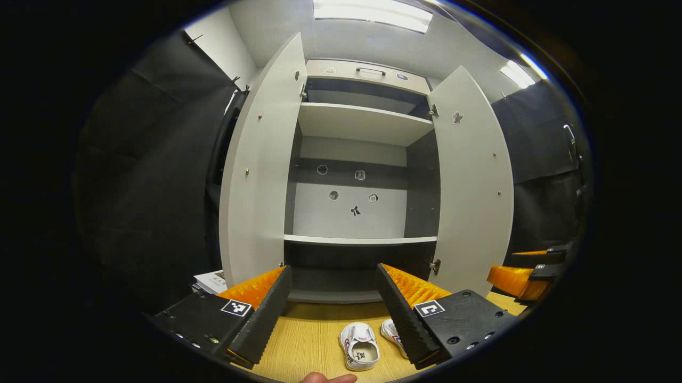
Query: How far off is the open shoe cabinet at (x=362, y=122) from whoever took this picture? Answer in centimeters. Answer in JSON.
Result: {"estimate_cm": 53.8}
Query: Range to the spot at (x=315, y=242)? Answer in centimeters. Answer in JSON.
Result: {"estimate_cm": 40.0}
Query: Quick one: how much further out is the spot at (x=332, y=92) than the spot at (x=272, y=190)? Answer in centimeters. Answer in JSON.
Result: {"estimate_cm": 26.1}
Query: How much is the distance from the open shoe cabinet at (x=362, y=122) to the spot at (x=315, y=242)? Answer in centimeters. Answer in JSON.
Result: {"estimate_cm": 46.0}
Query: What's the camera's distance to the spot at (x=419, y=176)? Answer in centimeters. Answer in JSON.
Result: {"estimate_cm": 55.5}
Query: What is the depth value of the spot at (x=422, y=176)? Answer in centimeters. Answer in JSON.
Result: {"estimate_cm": 53.1}
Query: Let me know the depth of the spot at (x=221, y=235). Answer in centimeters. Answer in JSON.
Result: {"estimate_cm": 15.7}
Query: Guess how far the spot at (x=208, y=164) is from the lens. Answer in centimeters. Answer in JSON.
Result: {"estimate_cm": 70.9}
